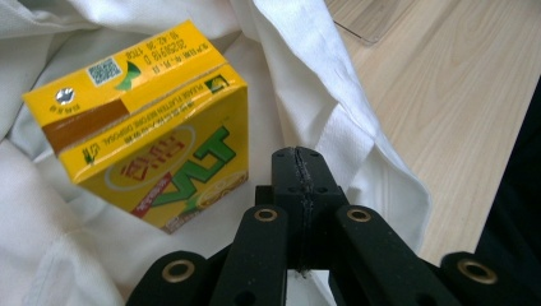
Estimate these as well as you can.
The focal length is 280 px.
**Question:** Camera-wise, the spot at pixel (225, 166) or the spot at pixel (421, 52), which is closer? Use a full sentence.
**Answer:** Of the spot at pixel (225, 166) and the spot at pixel (421, 52), the lower depth value goes to the spot at pixel (225, 166).

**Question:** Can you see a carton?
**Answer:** Yes.

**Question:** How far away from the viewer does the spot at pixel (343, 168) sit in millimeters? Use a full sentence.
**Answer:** The camera sees the spot at pixel (343, 168) at a depth of 132 mm.

